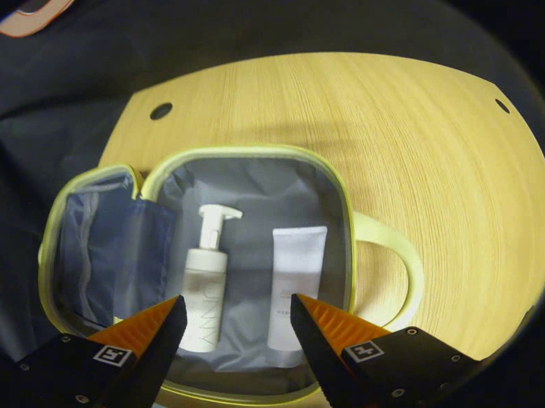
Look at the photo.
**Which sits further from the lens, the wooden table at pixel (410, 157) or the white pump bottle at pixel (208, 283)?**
The wooden table.

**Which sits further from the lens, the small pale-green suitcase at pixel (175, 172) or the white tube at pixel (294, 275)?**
The small pale-green suitcase.

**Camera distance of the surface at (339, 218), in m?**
Approximately 0.20 m.

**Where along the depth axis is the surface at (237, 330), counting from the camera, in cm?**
Approximately 20 cm.

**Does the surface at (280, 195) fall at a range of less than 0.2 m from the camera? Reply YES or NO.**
NO.

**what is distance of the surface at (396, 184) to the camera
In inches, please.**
Approximately 11 in.

